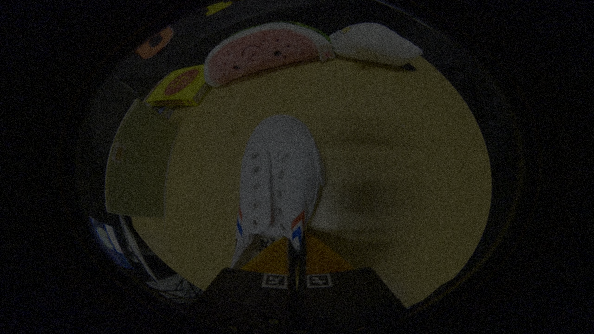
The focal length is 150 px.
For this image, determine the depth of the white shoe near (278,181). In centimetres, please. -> About 14.1 cm from the camera.
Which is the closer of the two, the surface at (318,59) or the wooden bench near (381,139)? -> The wooden bench near (381,139) is closest.
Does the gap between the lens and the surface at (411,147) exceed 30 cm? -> no
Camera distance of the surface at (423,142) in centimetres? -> Its depth is about 15.1 cm.
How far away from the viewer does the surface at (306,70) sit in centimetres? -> Its depth is about 23.6 cm.
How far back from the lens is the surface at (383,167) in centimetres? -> 15.5 cm.
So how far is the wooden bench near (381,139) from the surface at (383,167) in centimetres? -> Best guess: 4.3 cm.
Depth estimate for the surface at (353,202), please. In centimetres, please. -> Estimated at 15.2 cm.
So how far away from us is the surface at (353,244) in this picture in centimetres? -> Approximately 13.8 cm.
